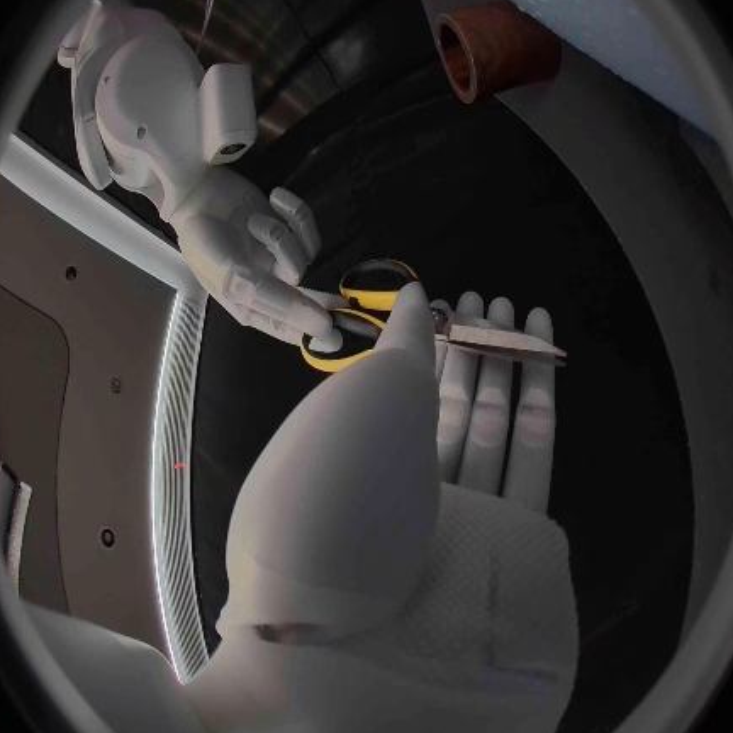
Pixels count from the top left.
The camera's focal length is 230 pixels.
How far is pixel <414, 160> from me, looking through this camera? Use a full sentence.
Measured from the camera, pixel <414, 160> is 27.7 in away.

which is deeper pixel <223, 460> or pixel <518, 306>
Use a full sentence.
From the camera's viewpoint, the farther of pixel <223, 460> and pixel <518, 306> is pixel <223, 460>.

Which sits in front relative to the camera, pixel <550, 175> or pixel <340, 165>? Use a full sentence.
Of pixel <550, 175> and pixel <340, 165>, the one in front from the camera's view is pixel <550, 175>.

